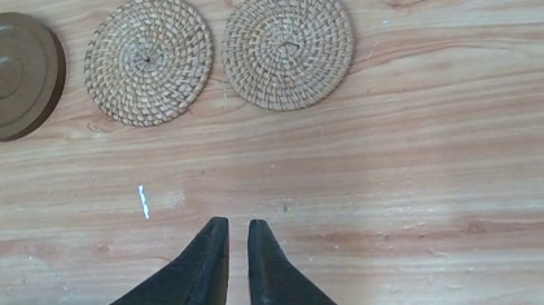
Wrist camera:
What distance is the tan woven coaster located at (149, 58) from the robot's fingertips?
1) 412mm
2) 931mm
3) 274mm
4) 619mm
3)
